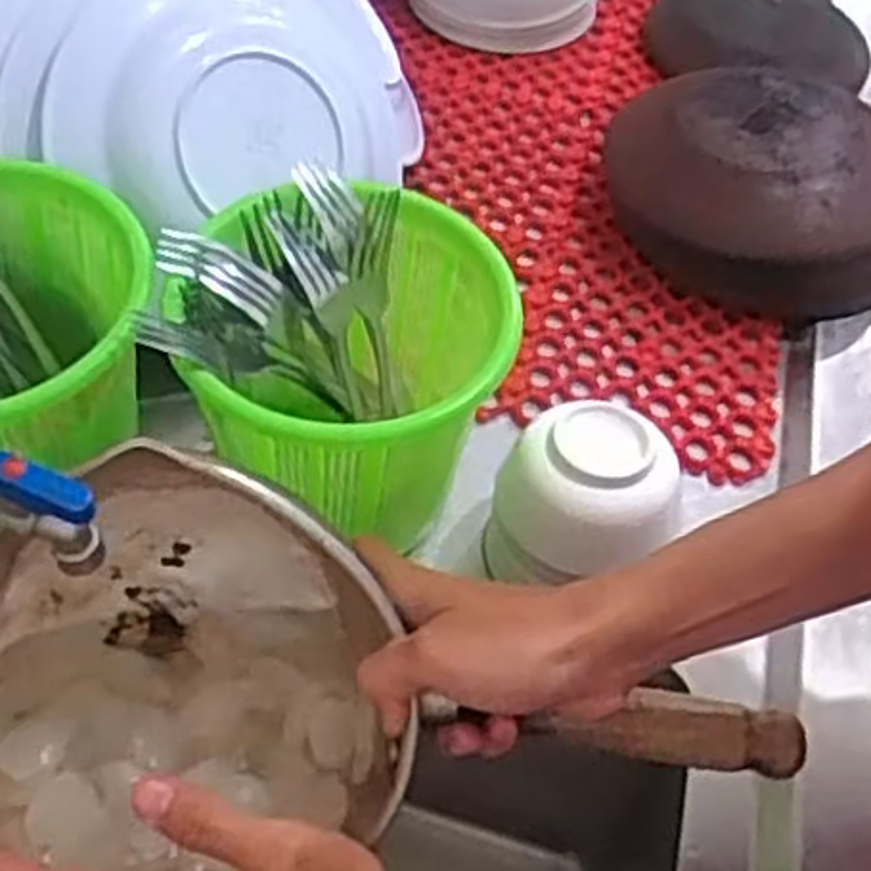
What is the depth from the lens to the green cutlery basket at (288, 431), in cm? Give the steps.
Edges: (416, 191), (273, 484)
Actual size parallel to the image plane ≈ 16.0 cm
Size in the image = sqrt((416 - 273)^2 + (484 - 191)^2) = 326 px
Focal length ≈ 1210 px
Distance from the camera = focal length * actual size / size in the image = 1210 * 16.0 / 326 = 59.4 cm
